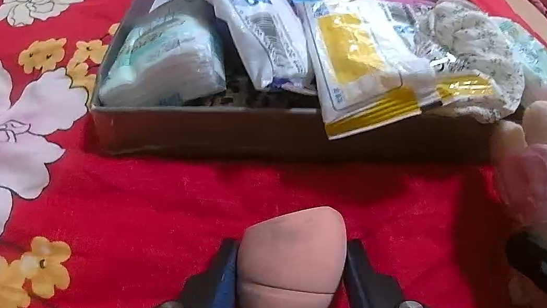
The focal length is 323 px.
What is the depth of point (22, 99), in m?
0.14
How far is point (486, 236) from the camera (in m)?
0.15
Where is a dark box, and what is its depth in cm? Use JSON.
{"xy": [196, 133], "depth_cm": 12.6}
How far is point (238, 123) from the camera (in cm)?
12.5
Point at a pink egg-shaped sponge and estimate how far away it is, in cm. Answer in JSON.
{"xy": [288, 279], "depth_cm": 9.5}
